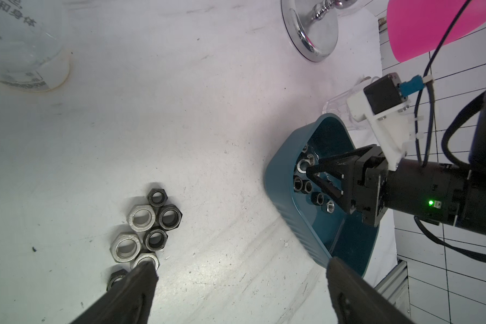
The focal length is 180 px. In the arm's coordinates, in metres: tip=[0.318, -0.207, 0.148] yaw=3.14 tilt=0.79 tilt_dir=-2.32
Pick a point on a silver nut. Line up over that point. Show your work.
Silver nut: pixel (122, 257)
Spot straight below the gripper: (172, 222)
Gap right in the image ≈ -0.044 m
Gap up in the image ≈ -0.024 m
Image right, in the arm's axes = (cos(yaw), sin(yaw)) = (cos(3.14), sin(3.14)) = (-1.000, 0.002)
Image up, in the arm's axes = (-sin(yaw), cos(yaw)) = (-0.002, -1.000)
Move = gap right × image right + gap up × image up = -0.044 × (-1.000, 0.002) + (-0.024) × (-0.002, -1.000) = (0.044, 0.024) m
New position = tip + move = (0.318, -0.207) + (0.044, 0.024) = (0.362, -0.183) m
Distance to move = √(0.044² + 0.024²) = 0.050 m
Lined up before the move (within 0.02 m)? 0.050 ≥ 0.02, so no
